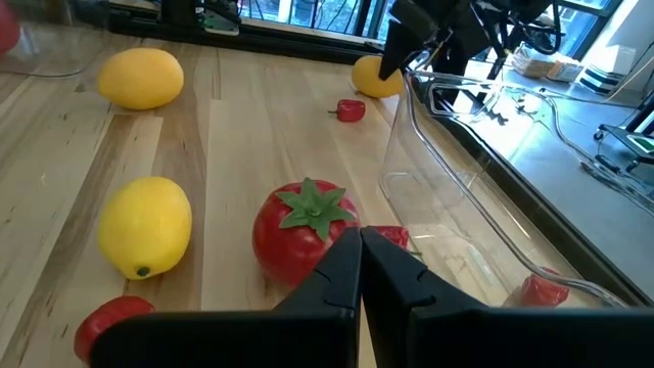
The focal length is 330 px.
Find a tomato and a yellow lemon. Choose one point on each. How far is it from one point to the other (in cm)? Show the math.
Tomato: pixel (308, 213), depth ≈ 19.3 cm
Yellow lemon: pixel (144, 228), depth ≈ 18.5 cm
Offset in the image plane ≈ 9.2 cm
Depth offset = 19.3 - 18.5 = 0.8 cm
Distance = sqrt(offset in the image plane^2 + depth offset^2) = sqrt(9.2^2 + 0.8^2) = 9.2 cm
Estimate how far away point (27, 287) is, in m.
0.184
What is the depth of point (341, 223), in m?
0.196
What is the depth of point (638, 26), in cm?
397.8
